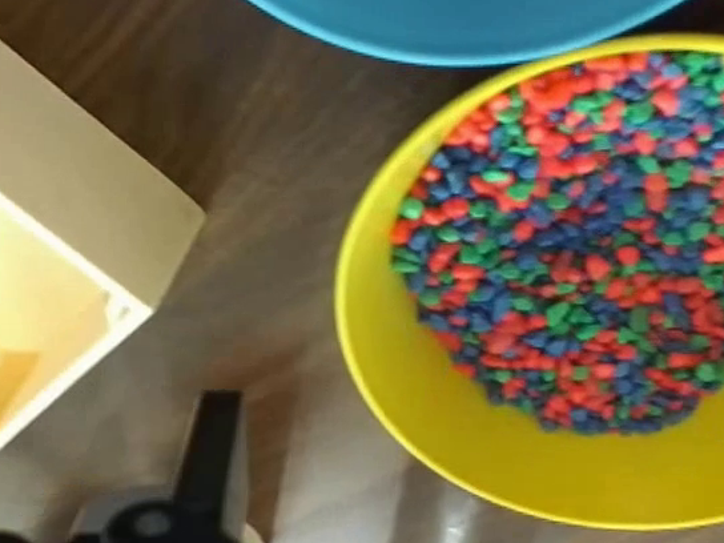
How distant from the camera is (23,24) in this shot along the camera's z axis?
1.106 feet

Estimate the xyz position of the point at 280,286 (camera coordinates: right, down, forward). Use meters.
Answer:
(-0.033, 0.006, 0.391)

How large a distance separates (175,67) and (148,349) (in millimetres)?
136

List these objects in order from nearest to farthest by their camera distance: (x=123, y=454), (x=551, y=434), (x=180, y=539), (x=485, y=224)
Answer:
(x=180, y=539) → (x=485, y=224) → (x=551, y=434) → (x=123, y=454)

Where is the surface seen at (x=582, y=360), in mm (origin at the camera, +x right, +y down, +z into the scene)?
(78, 32, 351)

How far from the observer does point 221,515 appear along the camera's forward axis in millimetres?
125

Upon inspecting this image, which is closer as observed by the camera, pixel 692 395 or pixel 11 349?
pixel 692 395

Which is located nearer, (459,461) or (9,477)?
(459,461)

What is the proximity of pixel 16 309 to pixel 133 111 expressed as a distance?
0.373 ft

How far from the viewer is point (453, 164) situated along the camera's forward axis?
0.312 m

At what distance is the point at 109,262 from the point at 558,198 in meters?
0.146

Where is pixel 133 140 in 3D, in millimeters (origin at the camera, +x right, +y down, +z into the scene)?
(-84, -48, 359)

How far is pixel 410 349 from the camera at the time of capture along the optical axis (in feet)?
1.130

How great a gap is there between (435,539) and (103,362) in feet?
0.605

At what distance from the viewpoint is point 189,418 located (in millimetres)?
443

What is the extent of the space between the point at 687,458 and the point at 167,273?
0.191 metres

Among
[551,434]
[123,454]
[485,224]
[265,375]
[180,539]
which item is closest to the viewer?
[180,539]

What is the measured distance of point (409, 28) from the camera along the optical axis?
0.253 metres

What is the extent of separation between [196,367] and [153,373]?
2.0cm

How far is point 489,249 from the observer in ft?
1.091

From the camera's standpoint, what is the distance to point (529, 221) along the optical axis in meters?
0.324

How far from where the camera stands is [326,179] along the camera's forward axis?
358mm

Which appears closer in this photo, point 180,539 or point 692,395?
point 180,539
